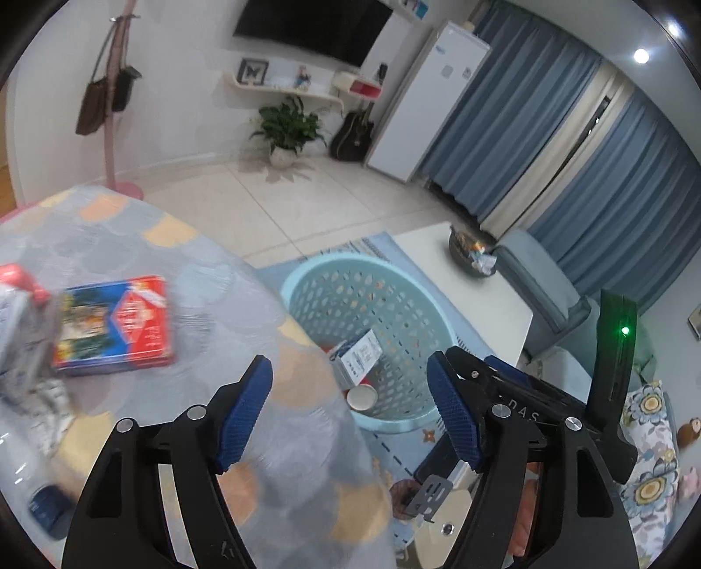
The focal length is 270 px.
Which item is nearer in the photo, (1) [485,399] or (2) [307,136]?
(1) [485,399]

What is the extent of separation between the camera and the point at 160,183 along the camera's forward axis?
1216 millimetres

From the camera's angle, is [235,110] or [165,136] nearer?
[165,136]

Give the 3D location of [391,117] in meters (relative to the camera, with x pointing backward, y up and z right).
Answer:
(-2.038, 1.539, 0.359)

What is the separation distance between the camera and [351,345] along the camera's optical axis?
0.453 m

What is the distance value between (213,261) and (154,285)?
6.2 centimetres

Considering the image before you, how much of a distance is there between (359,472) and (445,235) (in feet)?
3.985

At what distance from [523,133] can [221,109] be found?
2.481 metres

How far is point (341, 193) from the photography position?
1903mm

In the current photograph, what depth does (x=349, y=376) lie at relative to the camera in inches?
15.81

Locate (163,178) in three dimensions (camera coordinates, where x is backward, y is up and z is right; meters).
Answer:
(-1.251, 0.678, -1.148)

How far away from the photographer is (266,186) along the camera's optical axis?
1.594 meters

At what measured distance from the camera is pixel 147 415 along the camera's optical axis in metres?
0.112

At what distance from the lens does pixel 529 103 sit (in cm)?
160.7

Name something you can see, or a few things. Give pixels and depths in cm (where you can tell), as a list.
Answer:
- red box [116,326]
- worktop [132,245]: 16.9 cm

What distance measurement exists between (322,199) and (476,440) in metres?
1.816

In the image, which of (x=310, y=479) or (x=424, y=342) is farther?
(x=424, y=342)

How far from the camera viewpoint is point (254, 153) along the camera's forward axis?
1.708 metres
